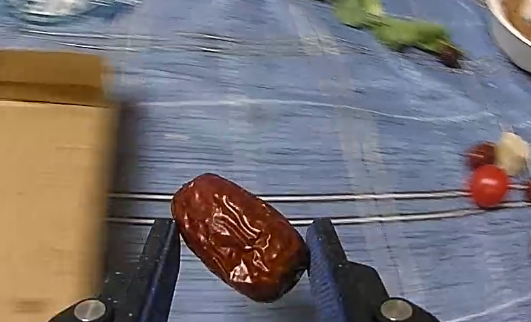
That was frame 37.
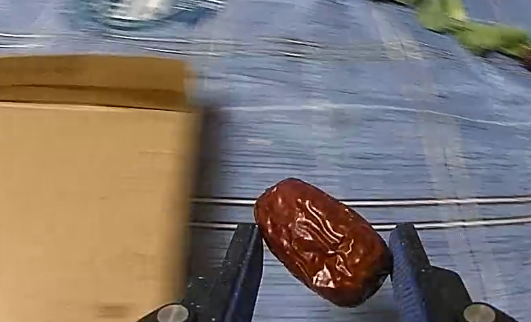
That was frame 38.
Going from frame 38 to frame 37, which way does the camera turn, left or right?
right

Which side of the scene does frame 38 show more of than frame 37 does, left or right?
left

